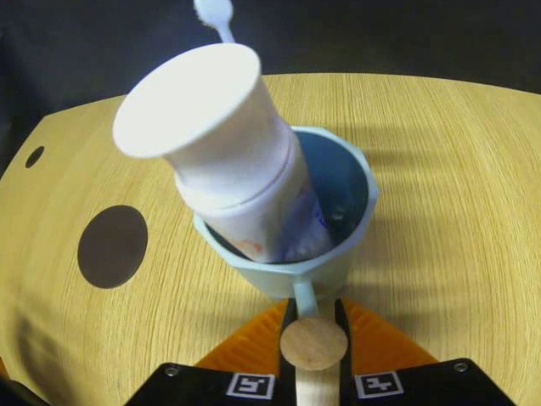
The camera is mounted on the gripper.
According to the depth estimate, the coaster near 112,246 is 0.218 metres from the camera.
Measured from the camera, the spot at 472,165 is 0.197 metres away.
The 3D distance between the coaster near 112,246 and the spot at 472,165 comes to 0.342 metres.
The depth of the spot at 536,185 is 0.168 metres.
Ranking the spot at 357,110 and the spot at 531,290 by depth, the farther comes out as the spot at 357,110.
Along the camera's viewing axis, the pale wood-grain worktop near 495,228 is 0.163 metres out.
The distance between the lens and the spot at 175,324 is 0.174 metres.
